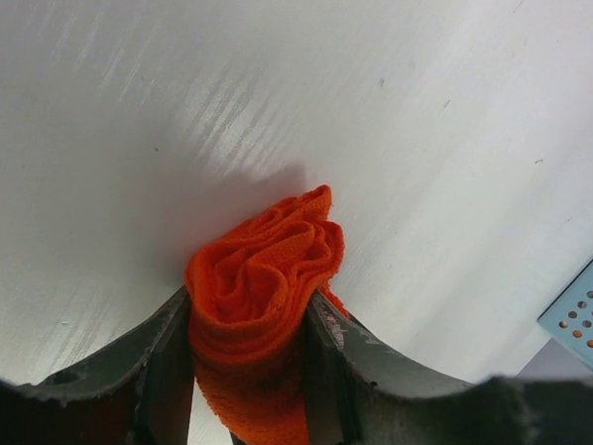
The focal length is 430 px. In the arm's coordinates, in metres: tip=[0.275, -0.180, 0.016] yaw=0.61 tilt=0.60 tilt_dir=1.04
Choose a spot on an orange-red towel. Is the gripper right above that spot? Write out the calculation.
Orange-red towel: pixel (263, 287)
Spot straight below the gripper: (230, 274)
Offset right in the image ~ -0.006 m (measured in the arm's xy plane; from this camera angle, the point appears right of the landing spot)
Offset up in the image ~ 0.019 m (measured in the arm's xy plane; from this camera angle, the point appears below the landing spot)
Image right, in the arm's axes = (cos(yaw), sin(yaw)) = (cos(0.61), sin(0.61)) = (0.820, 0.573)
Image up, in the arm's axes = (-sin(yaw), cos(yaw)) = (-0.573, 0.820)
Move = offset right * image right + offset up * image up = -0.006 * (0.820, 0.573) + 0.019 * (-0.573, 0.820) = (-0.016, 0.012) m
Goal = tip + move = (0.275, -0.180) + (-0.016, 0.012) = (0.259, -0.168) m
Distance to move = sqrt((-0.016)**2 + 0.012**2) = 0.02000 m
Lined up (within 0.02 m)? 0.02000 >= 0.02, so no
